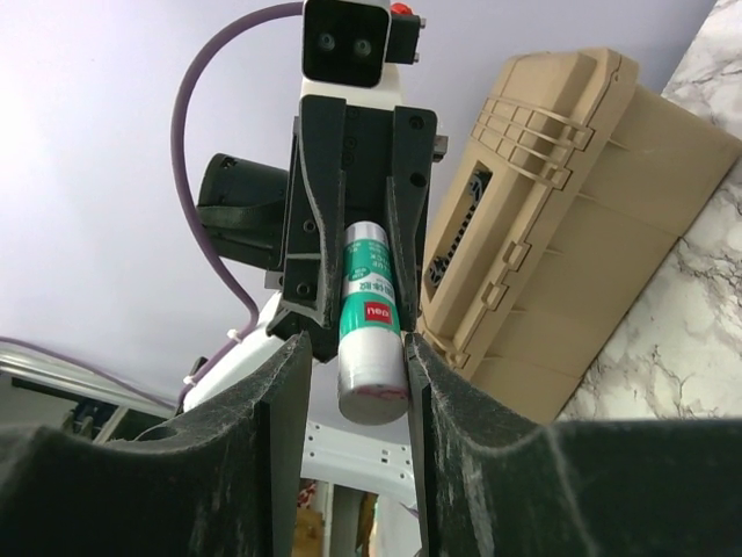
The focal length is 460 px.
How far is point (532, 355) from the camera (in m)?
0.54
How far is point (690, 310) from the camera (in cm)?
45.3
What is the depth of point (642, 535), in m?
0.03
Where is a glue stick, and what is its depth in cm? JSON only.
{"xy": [372, 380], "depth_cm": 11.9}
